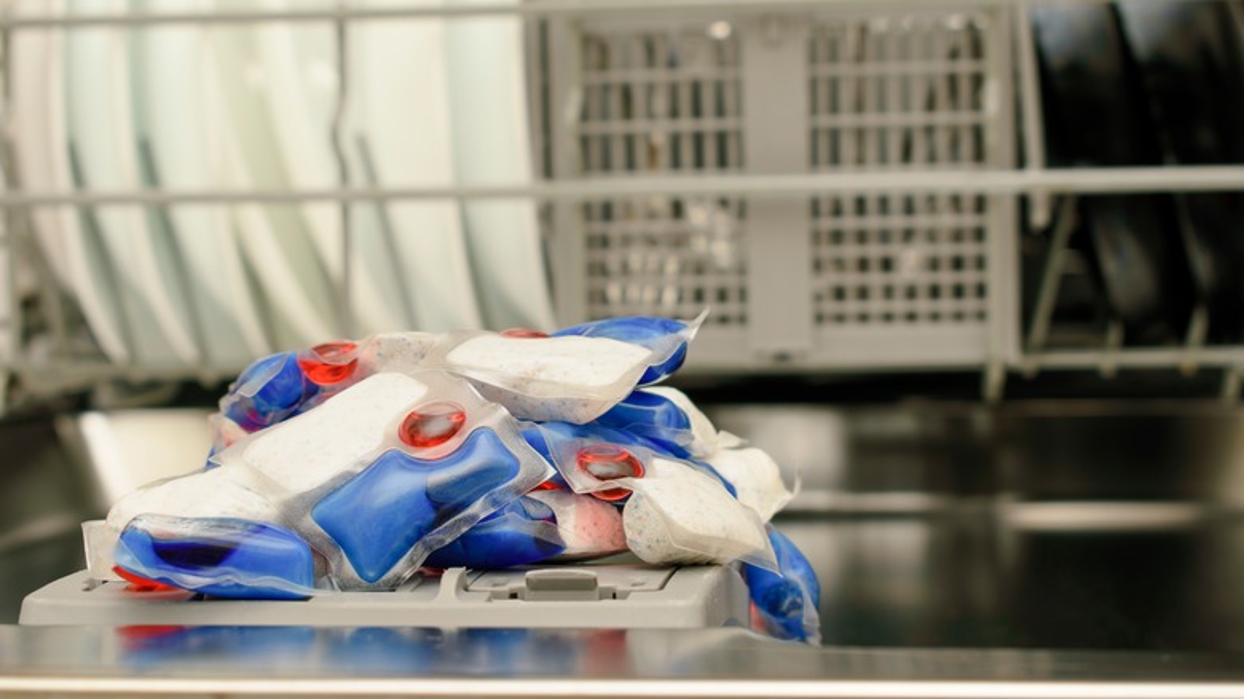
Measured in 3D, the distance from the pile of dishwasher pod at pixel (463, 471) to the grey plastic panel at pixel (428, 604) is 3.0 centimetres.
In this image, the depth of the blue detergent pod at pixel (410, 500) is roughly 45.4 centimetres.
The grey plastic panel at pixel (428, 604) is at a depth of 44.1 centimetres.
